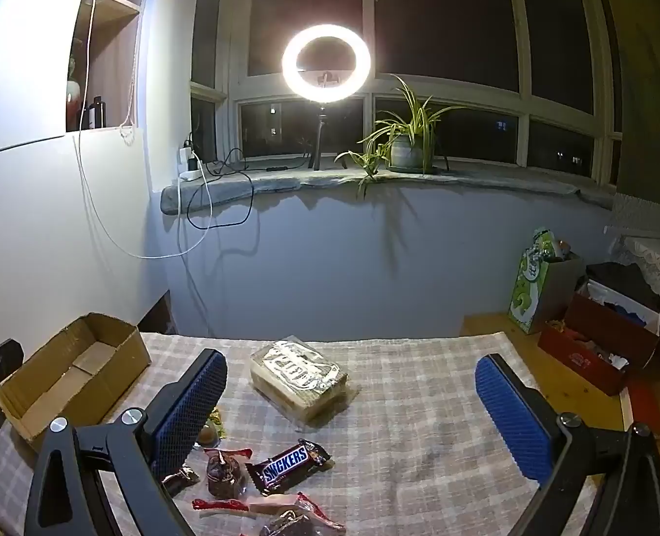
**Question:** what is distance of the spot at (312, 75) to the camera
(Unit: cm)
**Answer:** 79.5 centimeters

**Question:** Find the distance between the spot at (104, 332) and the camera. (Unit: cm)
**Answer:** 41.5 centimeters

**Question:** Is the camera closer to the spot at (440, 246) than to the spot at (422, 82)?
**Answer:** yep

**Question:** Find the distance between the spot at (429, 364) and the camera. (Unit: cm)
**Answer:** 39.2 centimeters

**Question:** How far apart, point to point, are the spot at (440, 246) and the spot at (312, 75)? (Unit: cm)
**Answer:** 65.3 centimeters

**Question:** Determine whether the spot at (338, 358) or the spot at (254, 111) is closer to the camera.
**Answer:** the spot at (338, 358)

**Question:** How far is it from the spot at (429, 364) over to the spot at (254, 111)? (Unit: cm)
**Answer:** 147.0 centimeters

